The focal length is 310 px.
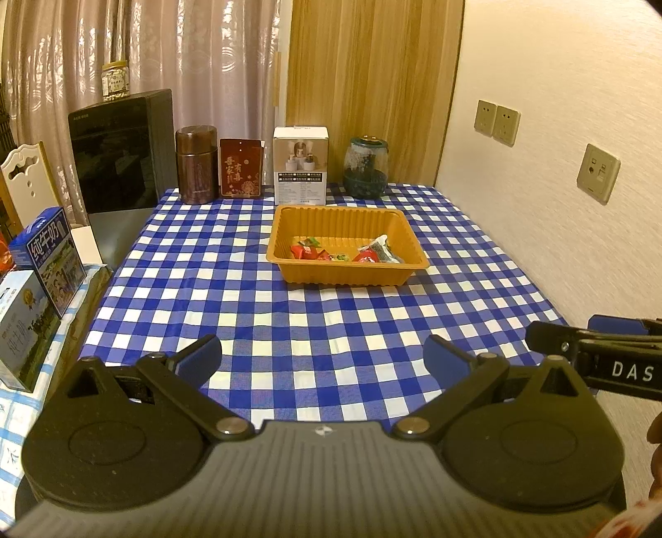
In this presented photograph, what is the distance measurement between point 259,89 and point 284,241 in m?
1.22

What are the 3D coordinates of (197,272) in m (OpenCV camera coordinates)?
(-0.228, 0.020, 0.532)

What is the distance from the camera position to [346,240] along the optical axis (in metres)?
0.66

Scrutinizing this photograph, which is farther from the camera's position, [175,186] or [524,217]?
[175,186]

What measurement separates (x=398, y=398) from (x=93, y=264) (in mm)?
1123

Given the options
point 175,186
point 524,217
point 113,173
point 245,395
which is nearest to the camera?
point 245,395

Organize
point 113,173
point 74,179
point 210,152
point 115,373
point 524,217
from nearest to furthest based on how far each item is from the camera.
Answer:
point 115,373 → point 524,217 → point 210,152 → point 113,173 → point 74,179

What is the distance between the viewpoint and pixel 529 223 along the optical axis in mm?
584

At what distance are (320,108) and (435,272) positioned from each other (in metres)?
0.53

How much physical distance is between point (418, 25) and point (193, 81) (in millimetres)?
1197

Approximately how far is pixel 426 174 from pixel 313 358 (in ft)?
2.55

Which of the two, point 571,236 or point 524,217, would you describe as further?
point 524,217

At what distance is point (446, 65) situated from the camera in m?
0.74

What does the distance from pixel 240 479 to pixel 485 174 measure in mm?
855

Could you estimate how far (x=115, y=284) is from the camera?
0.47 metres

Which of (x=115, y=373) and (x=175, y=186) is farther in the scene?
(x=175, y=186)

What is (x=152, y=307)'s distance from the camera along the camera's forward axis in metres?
0.45

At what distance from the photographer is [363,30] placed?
655mm

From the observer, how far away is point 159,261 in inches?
21.53

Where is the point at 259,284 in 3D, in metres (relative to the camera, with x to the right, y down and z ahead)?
(-0.111, 0.039, 0.527)

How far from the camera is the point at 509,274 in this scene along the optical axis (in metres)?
0.60

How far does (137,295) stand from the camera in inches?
18.23

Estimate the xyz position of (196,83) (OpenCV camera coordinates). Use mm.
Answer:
(-672, -942, 1341)
